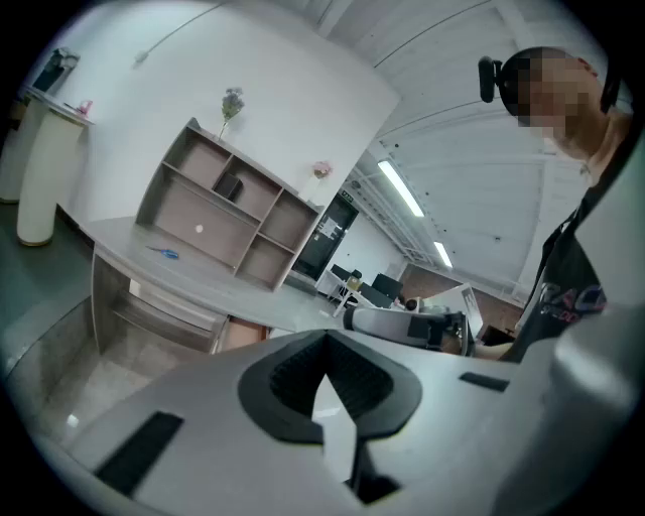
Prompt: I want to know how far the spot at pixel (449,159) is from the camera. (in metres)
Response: approx. 1.261 metres

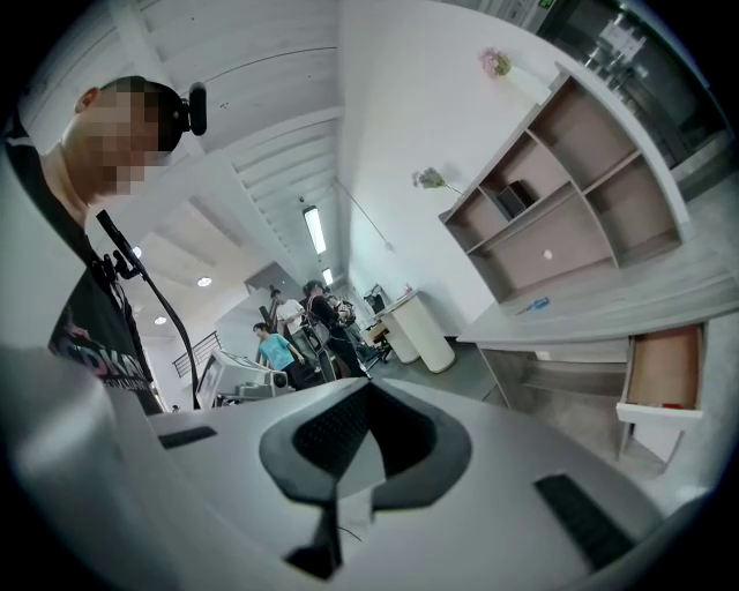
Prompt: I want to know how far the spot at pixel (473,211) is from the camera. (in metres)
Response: approx. 0.750 metres

